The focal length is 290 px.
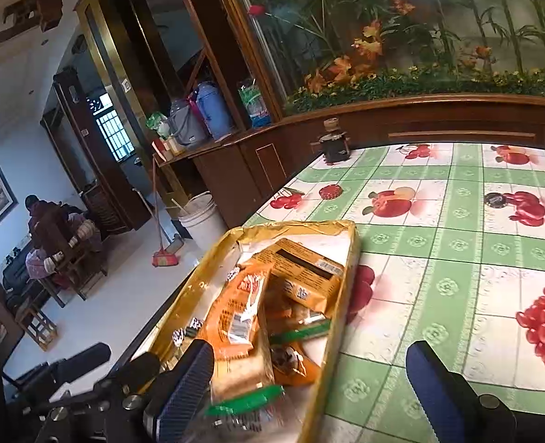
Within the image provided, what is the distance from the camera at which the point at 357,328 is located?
0.244 meters

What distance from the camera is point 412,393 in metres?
0.169

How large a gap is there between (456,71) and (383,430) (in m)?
1.288

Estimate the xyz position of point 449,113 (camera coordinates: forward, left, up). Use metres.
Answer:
(0.958, -0.698, 0.478)

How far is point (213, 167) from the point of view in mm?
1702

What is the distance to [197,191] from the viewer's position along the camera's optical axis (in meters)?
2.189

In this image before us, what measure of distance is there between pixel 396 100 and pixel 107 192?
3.521 metres

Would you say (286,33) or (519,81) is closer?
(519,81)

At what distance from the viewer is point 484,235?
26.9cm

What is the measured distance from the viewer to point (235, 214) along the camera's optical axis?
185.6 centimetres

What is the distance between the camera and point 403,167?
485 millimetres

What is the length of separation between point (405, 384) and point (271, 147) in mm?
1453

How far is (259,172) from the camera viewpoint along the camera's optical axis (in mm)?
1586

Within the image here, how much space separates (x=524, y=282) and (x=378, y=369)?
0.174m

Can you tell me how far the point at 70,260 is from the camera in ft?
8.243

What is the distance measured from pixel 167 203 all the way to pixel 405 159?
2.198 m

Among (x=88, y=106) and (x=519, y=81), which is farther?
(x=88, y=106)

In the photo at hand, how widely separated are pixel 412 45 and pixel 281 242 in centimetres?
116.4

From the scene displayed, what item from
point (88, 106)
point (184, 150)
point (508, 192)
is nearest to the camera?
point (508, 192)

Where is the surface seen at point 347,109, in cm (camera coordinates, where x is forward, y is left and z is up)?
(121.0, -32.2, 52.0)

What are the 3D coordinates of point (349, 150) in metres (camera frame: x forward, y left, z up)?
(0.651, -0.179, 0.174)

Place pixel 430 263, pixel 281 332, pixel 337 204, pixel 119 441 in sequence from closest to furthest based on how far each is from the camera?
1. pixel 119 441
2. pixel 281 332
3. pixel 430 263
4. pixel 337 204

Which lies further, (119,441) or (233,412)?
(233,412)
